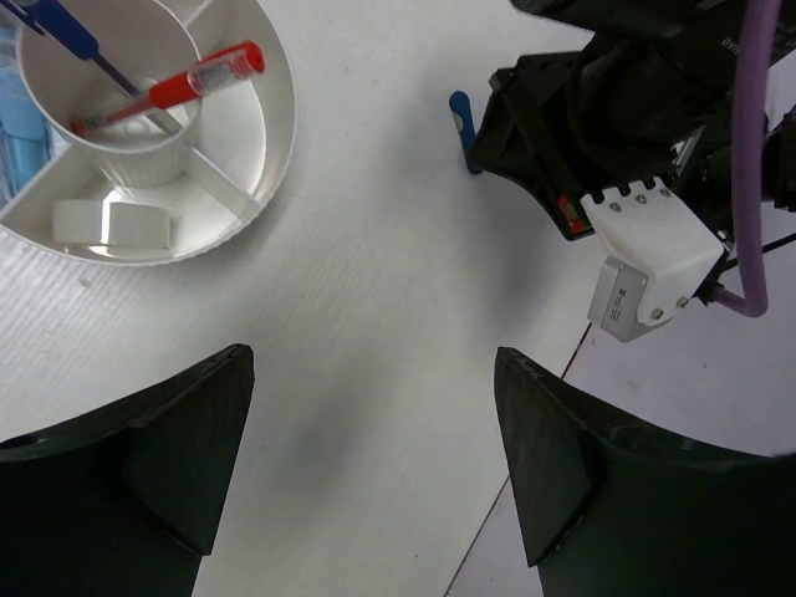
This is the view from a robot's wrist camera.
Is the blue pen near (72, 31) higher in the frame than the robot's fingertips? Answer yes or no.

Yes.

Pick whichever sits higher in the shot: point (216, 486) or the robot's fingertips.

In the shot, the robot's fingertips appear higher than point (216, 486).

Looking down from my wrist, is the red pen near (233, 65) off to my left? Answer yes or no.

yes

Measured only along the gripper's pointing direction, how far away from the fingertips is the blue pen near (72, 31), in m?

Close to 0.100 m.

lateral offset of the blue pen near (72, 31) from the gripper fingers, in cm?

10.7 cm to the left to line up with the blue pen near (72, 31).

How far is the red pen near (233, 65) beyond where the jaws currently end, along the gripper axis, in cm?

Approximately 8.4 cm.

